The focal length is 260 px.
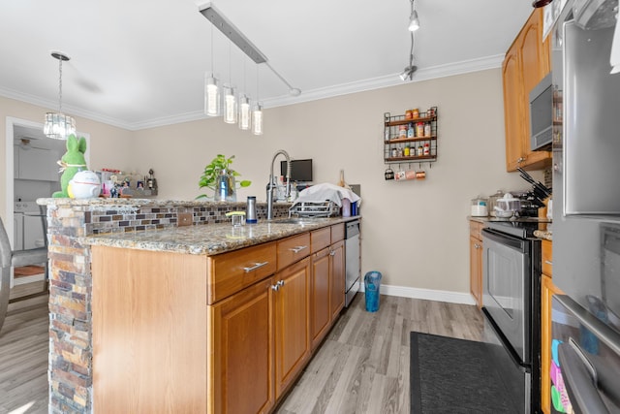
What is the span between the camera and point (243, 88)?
11.1 feet

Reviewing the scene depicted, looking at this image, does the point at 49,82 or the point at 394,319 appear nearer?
the point at 394,319

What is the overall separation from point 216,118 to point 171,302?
3880mm

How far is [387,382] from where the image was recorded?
1.56 meters

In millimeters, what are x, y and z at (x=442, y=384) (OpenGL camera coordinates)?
(790, -1060, -1544)

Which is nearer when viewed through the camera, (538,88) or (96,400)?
(96,400)

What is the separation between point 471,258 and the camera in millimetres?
2586

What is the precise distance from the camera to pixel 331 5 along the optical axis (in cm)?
196

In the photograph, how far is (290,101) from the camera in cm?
357

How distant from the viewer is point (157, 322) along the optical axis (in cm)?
96

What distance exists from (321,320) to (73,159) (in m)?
1.72

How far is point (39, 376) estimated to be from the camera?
162cm

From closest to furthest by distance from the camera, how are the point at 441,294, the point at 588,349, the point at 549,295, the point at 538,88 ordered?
the point at 588,349 < the point at 549,295 < the point at 538,88 < the point at 441,294

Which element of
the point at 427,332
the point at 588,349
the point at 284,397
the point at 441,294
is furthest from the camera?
the point at 441,294

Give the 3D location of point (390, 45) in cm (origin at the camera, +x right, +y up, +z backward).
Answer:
(77, 153, -245)

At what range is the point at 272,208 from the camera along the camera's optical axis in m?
2.44

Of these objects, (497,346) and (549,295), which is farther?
(497,346)

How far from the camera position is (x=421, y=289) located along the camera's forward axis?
291 centimetres

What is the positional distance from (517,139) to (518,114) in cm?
20

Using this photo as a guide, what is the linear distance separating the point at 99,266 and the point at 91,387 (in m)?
0.56

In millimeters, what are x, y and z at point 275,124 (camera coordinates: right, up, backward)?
(-490, 1172, -3678)

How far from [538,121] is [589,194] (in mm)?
1859

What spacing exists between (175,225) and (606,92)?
5.61 feet
